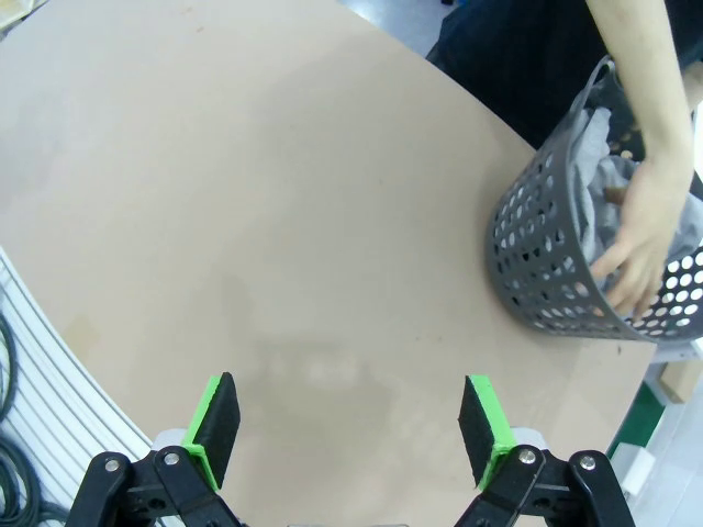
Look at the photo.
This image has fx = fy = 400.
Prompt: In this picture, how far from the camera is the table at (309, 187)?
A) 4.7 cm
B) 20.6 cm
C) 9.8 cm
D) 43.0 cm
Response: D)

Prompt: In this picture, how far from the camera is the basket at (538, 276)?
A) 33.1 cm
B) 59.3 cm
C) 106.0 cm
Response: A)

Prompt: In this picture, how far from the camera is the spot at pixel (404, 410)?
A) 66.2 cm
B) 39.5 cm
Response: B)

Prompt: In this picture, how far from the camera is the spot at pixel (212, 266)?
A) 39.5 cm
B) 75.5 cm
Response: A)

Prompt: In this picture, how far from the camera is the spot at pixel (171, 367)?
A) 36.7 cm
B) 19.5 cm
Response: A)

Prompt: In this picture, how far from the camera is the spot at pixel (532, 286)?
A) 8.7 cm
B) 35.0 cm
C) 17.5 cm
D) 4.3 cm
Response: B)

Prompt: How far from the camera would you say the spot at pixel (467, 192) is?
A) 22.1 cm
B) 45.9 cm
Response: B)

Prompt: Camera-to-spot at pixel (436, 25) range?
A) 161.1 cm
B) 255.7 cm
Response: A)

